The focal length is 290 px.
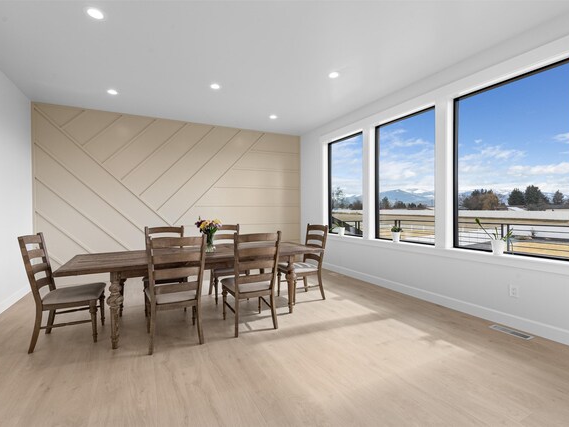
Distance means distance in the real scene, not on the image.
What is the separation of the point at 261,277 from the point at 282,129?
3.89 m

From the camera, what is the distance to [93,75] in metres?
3.48

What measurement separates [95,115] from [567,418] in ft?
20.2

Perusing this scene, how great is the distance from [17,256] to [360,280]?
4.85 m

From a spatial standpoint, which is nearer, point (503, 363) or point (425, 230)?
point (503, 363)

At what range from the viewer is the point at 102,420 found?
1605 millimetres

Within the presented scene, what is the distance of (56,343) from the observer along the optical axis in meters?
2.51

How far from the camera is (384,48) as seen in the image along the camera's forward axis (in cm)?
305

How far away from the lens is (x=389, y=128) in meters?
4.61

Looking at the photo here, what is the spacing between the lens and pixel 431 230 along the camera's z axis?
4020mm

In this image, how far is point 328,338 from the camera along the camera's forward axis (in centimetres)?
269

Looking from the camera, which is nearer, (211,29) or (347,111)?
(211,29)

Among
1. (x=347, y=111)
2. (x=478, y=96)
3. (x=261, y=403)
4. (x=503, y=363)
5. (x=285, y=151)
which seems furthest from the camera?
(x=285, y=151)

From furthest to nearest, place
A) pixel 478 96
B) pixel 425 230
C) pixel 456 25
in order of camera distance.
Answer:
pixel 425 230 > pixel 478 96 > pixel 456 25

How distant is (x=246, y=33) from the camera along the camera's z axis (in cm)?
273

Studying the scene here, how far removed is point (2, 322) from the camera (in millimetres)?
2957

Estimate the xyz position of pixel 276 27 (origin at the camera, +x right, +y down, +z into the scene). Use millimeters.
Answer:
(-77, -1689, 2655)

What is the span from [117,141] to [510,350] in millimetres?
5705

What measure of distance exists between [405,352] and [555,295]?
1.48m

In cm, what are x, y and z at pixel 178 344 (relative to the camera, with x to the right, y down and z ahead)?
(-94, 115, 254)

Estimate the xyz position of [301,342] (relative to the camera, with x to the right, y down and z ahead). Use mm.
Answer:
(147, 1148, 2613)

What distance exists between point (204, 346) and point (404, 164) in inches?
144

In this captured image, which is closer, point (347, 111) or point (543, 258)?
point (543, 258)
